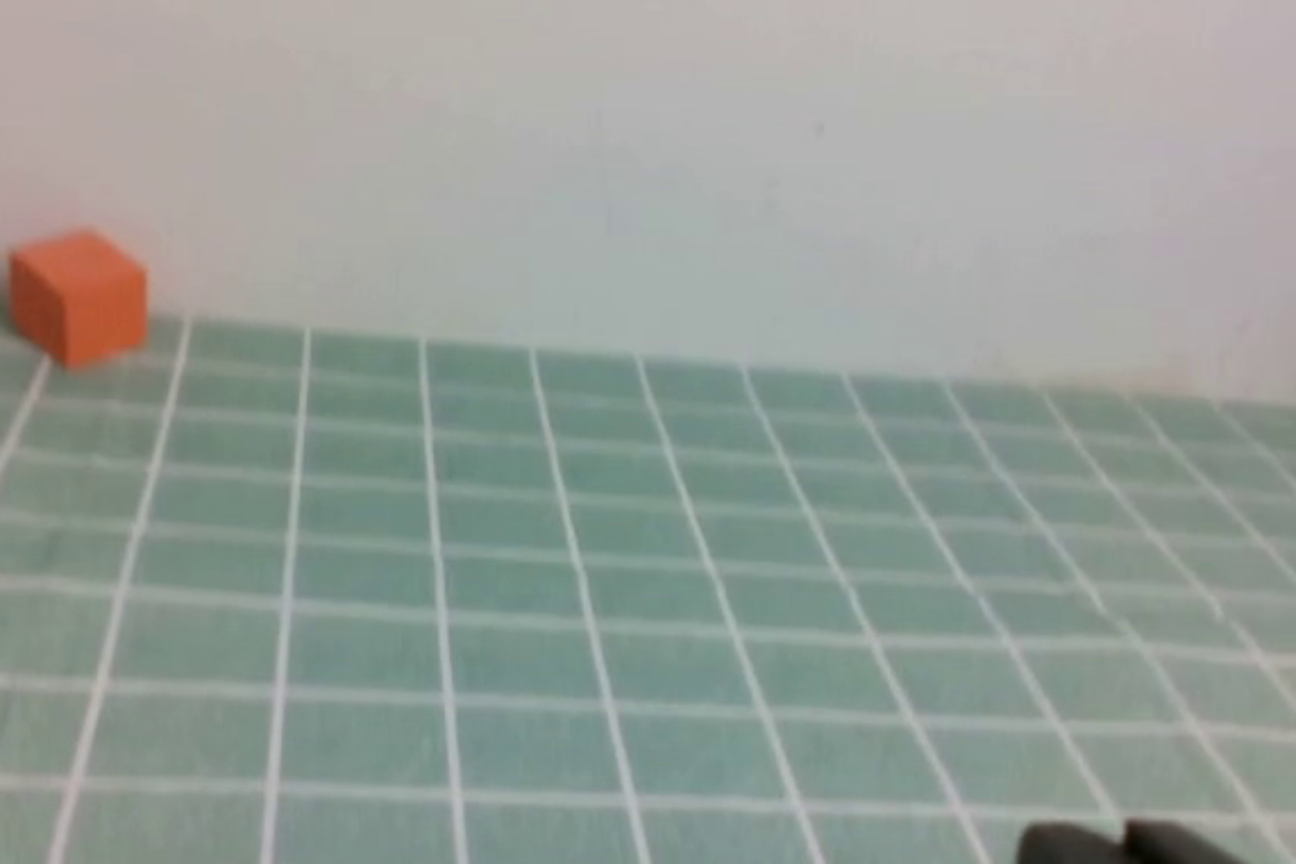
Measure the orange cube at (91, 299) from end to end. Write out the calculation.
Physical size ≈ 4.9 cm
Opposite edges: (12, 299), (146, 299)
Size in pixels = 146 - 12 = 134 px
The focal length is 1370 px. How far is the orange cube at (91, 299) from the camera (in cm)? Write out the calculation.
Distance = focal length * physical size / size in pixels = 1370 * 4.9 / 134 = 50.1 cm
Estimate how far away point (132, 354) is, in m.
0.533
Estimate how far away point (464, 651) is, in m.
0.416
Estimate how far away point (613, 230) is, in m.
0.580
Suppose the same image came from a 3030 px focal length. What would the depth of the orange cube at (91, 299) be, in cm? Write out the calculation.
Distance = focal length * physical size / size in pixels = 3030 * 4.9 / 134 = 110.8 cm
